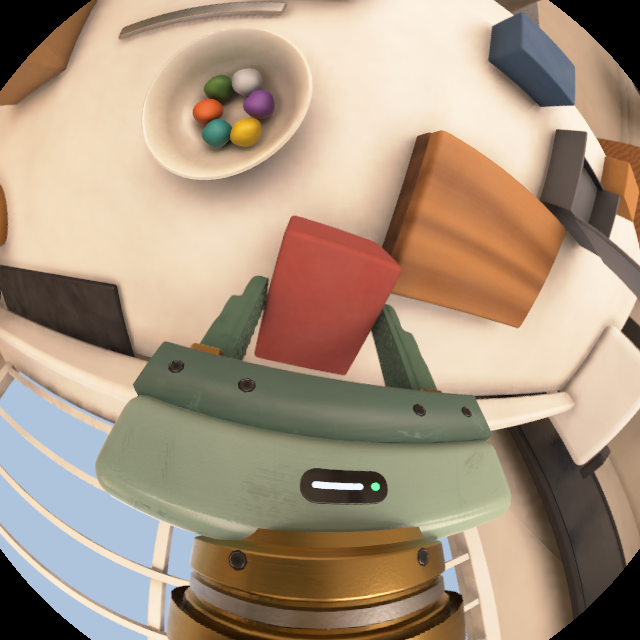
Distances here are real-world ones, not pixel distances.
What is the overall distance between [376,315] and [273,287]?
0.210 feet

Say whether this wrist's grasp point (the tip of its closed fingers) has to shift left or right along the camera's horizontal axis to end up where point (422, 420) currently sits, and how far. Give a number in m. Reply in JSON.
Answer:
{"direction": "right", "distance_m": 0.028}

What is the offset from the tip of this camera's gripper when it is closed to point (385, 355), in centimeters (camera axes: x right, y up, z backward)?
(3.4, -3.0, 2.8)

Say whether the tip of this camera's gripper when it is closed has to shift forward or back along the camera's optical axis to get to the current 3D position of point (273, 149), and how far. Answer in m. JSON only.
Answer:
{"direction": "back", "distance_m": 0.036}

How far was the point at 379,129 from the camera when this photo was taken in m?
0.15

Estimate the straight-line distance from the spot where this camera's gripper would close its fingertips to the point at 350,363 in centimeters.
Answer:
4.8

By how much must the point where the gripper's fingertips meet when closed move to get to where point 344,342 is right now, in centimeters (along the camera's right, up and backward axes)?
(1.4, -2.6, -0.1)

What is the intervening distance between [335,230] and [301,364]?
0.10 meters

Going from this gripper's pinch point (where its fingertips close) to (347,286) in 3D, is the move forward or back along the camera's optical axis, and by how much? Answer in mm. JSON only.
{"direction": "back", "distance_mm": 21}

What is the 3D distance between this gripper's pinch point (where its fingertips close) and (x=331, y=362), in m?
0.04

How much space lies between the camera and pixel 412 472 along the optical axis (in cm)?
4.5

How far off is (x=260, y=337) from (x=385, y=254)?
0.10 meters

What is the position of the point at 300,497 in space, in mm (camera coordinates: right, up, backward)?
(-4, -34, -37)

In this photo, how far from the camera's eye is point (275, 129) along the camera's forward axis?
0.439 ft

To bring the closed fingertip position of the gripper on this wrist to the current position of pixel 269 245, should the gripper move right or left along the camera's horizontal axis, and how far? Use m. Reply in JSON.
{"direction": "left", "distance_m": 0.047}

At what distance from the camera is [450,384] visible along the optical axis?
0.33 meters

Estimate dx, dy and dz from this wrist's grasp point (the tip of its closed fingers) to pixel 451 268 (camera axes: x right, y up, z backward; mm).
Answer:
(108, 32, -21)

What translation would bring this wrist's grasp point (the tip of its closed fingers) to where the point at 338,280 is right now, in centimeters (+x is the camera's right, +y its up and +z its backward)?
(0.9, 1.1, 2.4)

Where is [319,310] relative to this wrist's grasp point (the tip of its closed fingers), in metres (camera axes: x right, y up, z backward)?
(-0.002, -0.005, 0.014)

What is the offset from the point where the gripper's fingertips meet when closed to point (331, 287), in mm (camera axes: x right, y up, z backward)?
(5, 7, 21)
